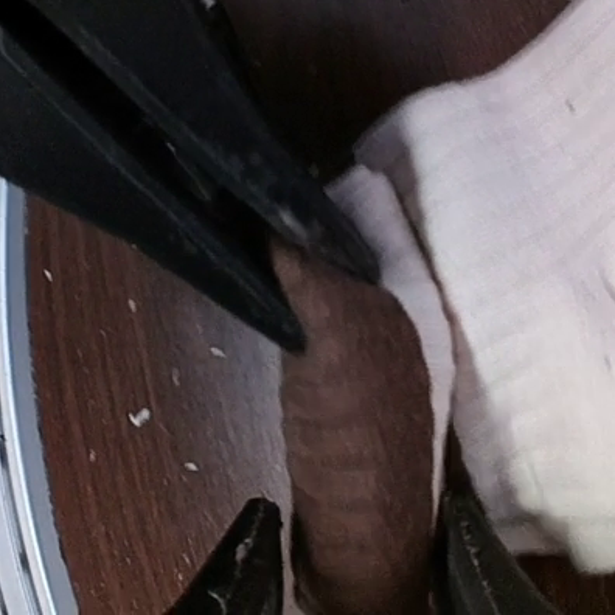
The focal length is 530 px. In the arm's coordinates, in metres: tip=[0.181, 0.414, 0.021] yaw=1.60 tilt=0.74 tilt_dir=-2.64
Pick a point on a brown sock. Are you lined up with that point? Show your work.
Brown sock: pixel (357, 398)
Going straight down, the gripper lands at: (356, 521)
Offset right in the image ≈ 0.009 m
Offset up in the image ≈ 0.026 m
Image right, in the arm's axes = (cos(yaw), sin(yaw)) = (cos(1.60), sin(1.60)) = (-0.029, 1.000)
Image up, in the arm's axes = (-sin(yaw), cos(yaw)) = (-1.000, -0.029)
Move = offset right × image right + offset up × image up = 0.009 × (-0.029, 1.000) + 0.026 × (-1.000, -0.029) = (-0.026, 0.008) m
New position = tip + move = (0.181, 0.414) + (-0.026, 0.008) = (0.155, 0.422) m
Distance to move = √((-0.026)² + 0.008²) = 0.027 m
Lined up (within 0.02 m)? 0.027 ≥ 0.02, so no
